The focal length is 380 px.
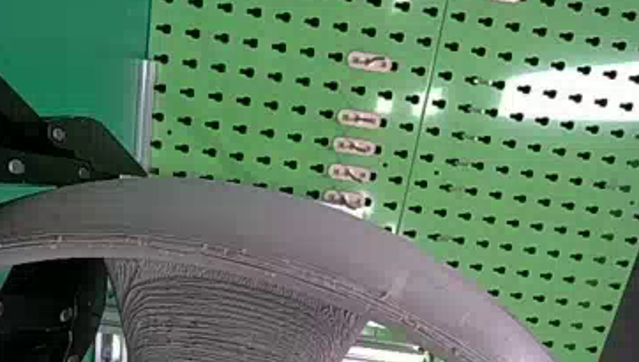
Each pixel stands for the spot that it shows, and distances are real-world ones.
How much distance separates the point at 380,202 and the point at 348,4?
337 millimetres

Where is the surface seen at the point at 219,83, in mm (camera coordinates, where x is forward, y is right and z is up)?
(637, -168, 163)

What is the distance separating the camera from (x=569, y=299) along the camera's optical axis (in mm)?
758

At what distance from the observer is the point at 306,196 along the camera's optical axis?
2.227 feet

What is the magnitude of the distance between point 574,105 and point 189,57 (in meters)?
0.67

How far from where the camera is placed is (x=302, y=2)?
628mm

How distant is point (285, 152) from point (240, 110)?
104 mm

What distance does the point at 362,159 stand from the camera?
0.68 m

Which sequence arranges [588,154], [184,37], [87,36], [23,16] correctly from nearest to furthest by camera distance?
[23,16], [87,36], [184,37], [588,154]

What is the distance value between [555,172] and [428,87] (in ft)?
0.94

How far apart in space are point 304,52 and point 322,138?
0.15 metres

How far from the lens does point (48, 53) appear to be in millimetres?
404

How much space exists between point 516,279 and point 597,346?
237 millimetres

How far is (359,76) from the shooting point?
0.65 meters

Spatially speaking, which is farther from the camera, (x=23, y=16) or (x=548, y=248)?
(x=548, y=248)

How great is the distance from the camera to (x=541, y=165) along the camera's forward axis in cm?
70.6

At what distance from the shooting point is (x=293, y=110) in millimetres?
661

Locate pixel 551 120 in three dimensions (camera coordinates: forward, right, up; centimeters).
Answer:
(69.3, 40.7, 10.5)

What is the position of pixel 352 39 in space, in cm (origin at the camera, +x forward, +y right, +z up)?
(64.2, 5.3, 23.3)

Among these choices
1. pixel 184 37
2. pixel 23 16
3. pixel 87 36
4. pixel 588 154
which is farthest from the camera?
pixel 588 154

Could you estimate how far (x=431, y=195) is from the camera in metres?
0.70

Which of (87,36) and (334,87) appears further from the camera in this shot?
(334,87)

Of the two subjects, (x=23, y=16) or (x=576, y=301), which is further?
(x=576, y=301)
